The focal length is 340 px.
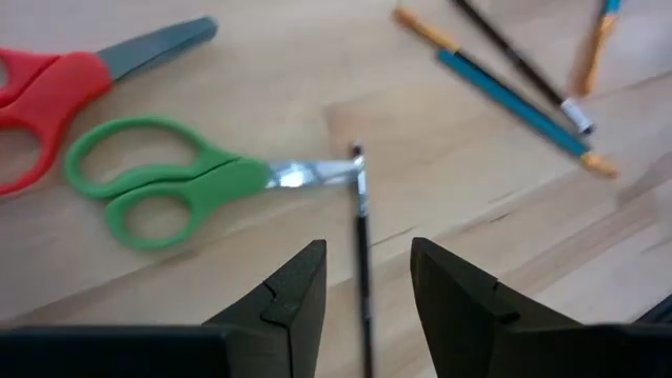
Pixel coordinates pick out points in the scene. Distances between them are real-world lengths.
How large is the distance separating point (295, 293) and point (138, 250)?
0.359 ft

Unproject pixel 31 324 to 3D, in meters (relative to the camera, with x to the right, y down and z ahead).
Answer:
(-0.121, 0.054, 0.135)

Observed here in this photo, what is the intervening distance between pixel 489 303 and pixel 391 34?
0.522 feet

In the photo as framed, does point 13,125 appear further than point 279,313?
Yes

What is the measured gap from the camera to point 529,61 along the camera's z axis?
216mm

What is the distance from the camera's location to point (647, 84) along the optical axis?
0.257 metres

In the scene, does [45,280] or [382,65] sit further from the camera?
[382,65]

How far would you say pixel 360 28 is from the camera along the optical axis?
177mm

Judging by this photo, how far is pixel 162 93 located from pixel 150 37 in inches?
0.88

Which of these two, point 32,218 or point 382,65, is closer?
point 32,218

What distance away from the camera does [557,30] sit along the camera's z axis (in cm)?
22.4

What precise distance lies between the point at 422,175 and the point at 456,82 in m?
0.059

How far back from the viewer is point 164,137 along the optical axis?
0.480 feet

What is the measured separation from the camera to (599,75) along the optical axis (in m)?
0.239

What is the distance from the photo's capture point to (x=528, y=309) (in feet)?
0.202

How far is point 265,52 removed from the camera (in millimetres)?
160

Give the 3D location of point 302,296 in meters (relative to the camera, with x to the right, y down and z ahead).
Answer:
(-0.007, 0.021, 0.067)

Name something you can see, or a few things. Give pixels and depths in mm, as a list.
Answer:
- thin dark brush (361, 247): 182 mm
- green scissors (172, 184): 145 mm
